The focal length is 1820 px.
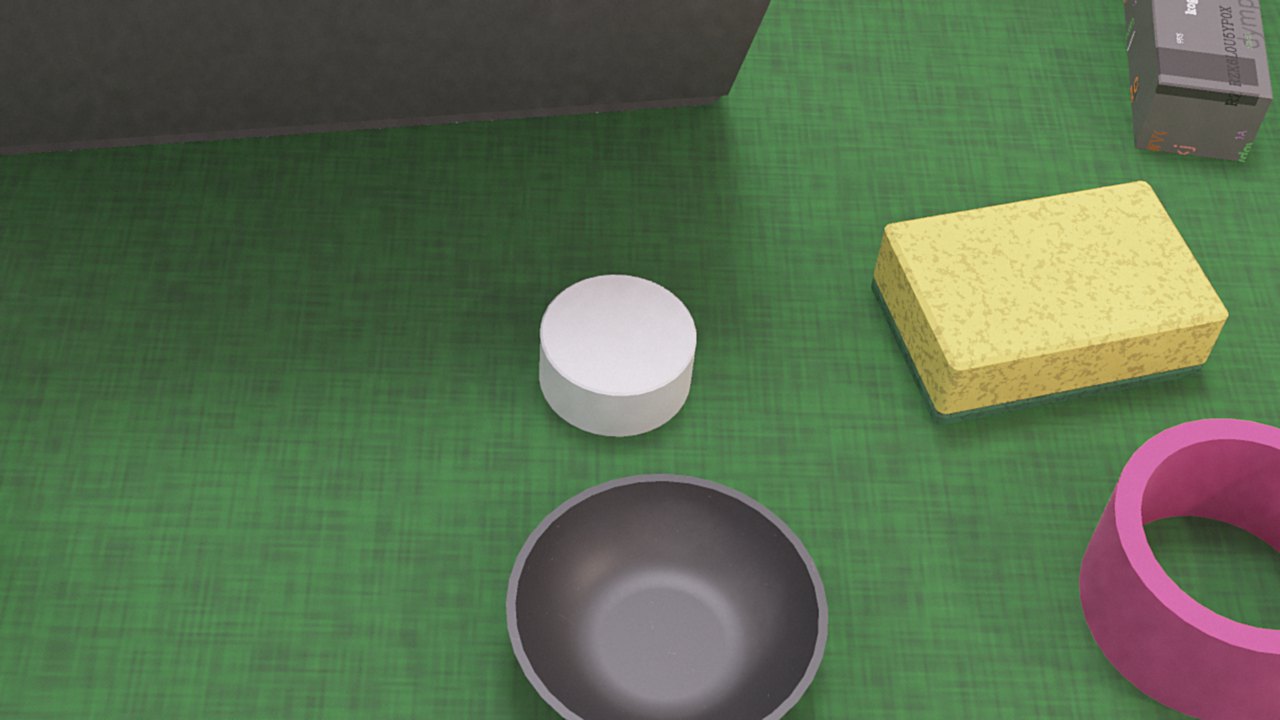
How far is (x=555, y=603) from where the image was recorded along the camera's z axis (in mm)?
615

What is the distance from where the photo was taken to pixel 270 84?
0.708m

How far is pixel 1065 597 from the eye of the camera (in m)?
0.641

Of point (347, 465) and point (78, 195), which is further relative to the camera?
point (78, 195)

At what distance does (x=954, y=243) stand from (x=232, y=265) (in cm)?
28.1

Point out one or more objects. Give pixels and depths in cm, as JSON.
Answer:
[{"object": "bowl", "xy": [666, 605], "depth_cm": 62.5}, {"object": "sponge", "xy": [1044, 301], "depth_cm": 67.9}]

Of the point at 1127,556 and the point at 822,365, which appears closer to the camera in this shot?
the point at 1127,556

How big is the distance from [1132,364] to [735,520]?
0.174 meters

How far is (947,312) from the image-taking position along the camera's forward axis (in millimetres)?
673

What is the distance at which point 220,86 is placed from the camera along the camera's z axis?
2.309ft

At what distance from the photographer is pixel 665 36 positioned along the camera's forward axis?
710 millimetres

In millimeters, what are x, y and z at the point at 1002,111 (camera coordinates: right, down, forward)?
(159, -109, 796)

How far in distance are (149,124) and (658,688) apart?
1.036 ft

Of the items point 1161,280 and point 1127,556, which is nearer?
point 1127,556

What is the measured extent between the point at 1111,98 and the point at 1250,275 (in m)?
0.110

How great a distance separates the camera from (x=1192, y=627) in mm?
582

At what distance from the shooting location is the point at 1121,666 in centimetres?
62.2

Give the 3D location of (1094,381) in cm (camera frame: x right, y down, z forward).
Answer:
(17.3, 0.8, 69.0)
